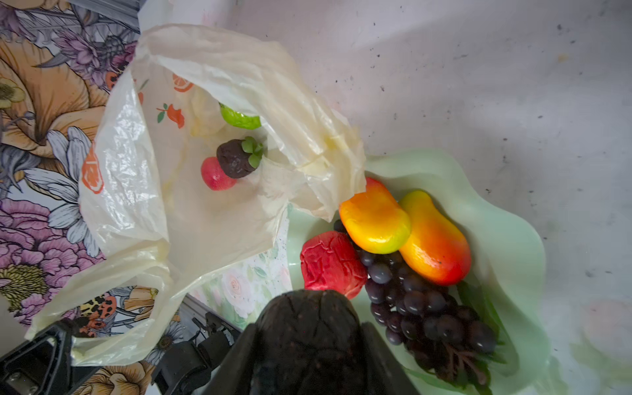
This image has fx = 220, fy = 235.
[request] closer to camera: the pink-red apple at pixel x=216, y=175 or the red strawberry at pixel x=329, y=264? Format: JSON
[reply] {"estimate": "red strawberry"}
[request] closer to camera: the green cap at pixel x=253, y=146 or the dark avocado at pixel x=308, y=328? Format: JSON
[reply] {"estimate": "dark avocado"}
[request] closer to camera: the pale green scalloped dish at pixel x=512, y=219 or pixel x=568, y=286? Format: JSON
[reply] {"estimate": "pale green scalloped dish at pixel x=512, y=219"}
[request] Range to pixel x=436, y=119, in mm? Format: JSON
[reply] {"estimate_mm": 207}
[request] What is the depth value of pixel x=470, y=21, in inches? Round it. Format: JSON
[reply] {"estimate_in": 7}
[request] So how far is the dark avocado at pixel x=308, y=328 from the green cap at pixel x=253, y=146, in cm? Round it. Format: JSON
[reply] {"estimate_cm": 29}
